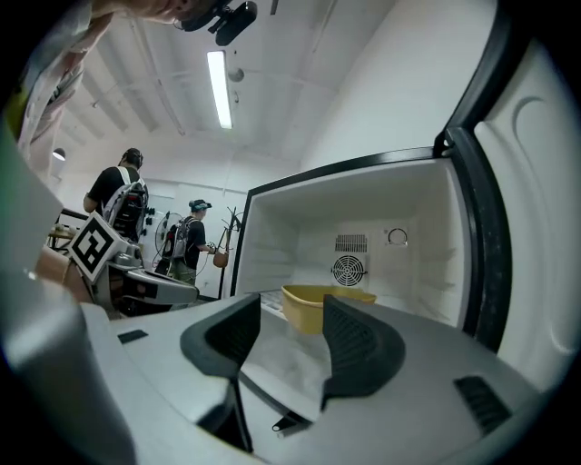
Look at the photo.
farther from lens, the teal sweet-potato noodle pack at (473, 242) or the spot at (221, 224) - no teal sweet-potato noodle pack in this image
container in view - yes
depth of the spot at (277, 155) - 9.5 feet
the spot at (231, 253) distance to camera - 7.7 feet
